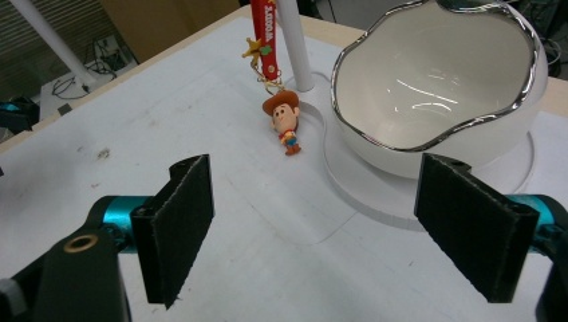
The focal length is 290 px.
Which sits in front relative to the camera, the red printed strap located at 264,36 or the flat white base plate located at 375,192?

flat white base plate

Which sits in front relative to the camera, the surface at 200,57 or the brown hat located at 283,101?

brown hat located at 283,101

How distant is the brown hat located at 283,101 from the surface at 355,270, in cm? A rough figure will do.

18

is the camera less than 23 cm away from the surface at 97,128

nope

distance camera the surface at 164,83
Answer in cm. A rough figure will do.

47

